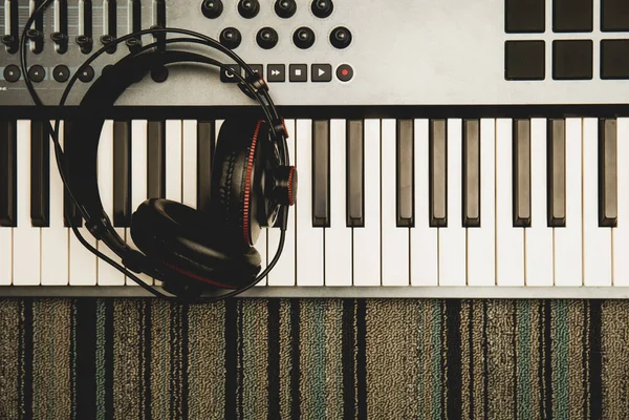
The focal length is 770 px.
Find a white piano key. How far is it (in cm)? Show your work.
Position in the image: (486, 213)
Endpoints: (480, 285), (491, 119)
Size in pixels = √((491 - 480)² + (285 - 119)²) = 166 px
Physical size ≈ 13.7 cm
Distance = focal length · physical size / size in pixels = 770 · 13.7 / 166 = 63.5 cm
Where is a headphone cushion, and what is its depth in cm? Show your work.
Position in the image: (236, 176)
Endpoints: (232, 239), (240, 120)
Size in pixels = √((240 - 232)² + (239 - 120)²) = 119 px
Physical size ≈ 8.7 cm
Distance = focal length · physical size / size in pixels = 770 · 8.7 / 119 = 56.3 cm
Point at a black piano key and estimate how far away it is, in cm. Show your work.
Position in the image: (438, 172)
Endpoints: (437, 120), (439, 227)
Size in pixels = √((439 - 437)² + (227 - 120)²) = 107 px
Physical size ≈ 8.8 cm
Distance = focal length · physical size / size in pixels = 770 · 8.8 / 107 = 63.3 cm
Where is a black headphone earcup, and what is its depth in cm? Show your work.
Position in the image: (192, 245)
Endpoints: (133, 213), (254, 277)
Size in pixels = √((254 - 133)² + (277 - 213)²) = 137 px
Physical size ≈ 10.1 cm
Distance = focal length · physical size / size in pixels = 770 · 10.1 / 137 = 56.8 cm
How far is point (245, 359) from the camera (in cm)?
70.8
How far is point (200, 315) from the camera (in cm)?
70.4
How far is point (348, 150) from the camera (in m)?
0.639
